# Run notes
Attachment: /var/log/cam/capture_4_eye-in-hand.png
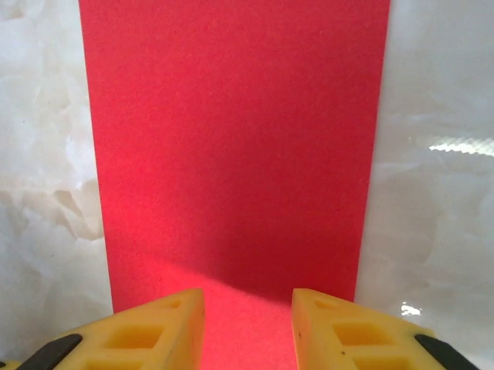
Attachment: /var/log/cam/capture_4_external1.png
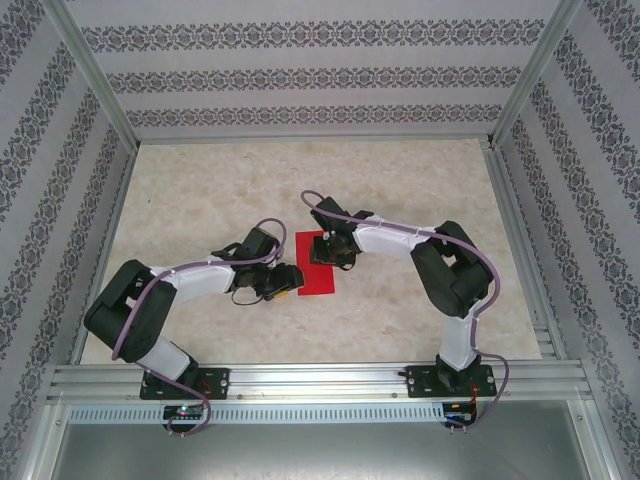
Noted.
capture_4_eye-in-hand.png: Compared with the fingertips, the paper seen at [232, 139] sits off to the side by 5 mm left.
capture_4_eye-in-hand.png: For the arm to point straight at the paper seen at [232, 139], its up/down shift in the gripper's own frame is 45 mm up.
